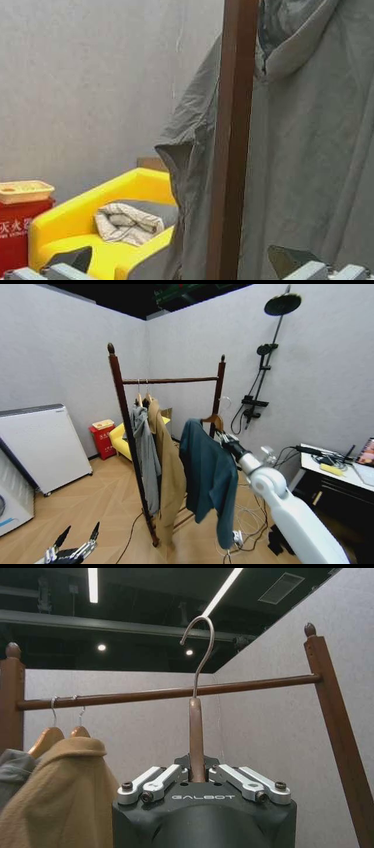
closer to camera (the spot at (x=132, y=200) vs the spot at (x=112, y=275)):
The spot at (x=112, y=275)
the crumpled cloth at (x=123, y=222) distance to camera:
1.91 m
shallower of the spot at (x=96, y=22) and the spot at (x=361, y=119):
The spot at (x=361, y=119)
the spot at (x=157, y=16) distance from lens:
2.61 m
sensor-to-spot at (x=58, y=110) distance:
2.13 m
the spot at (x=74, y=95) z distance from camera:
2.20 m
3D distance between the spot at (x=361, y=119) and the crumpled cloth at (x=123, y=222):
1.59 m
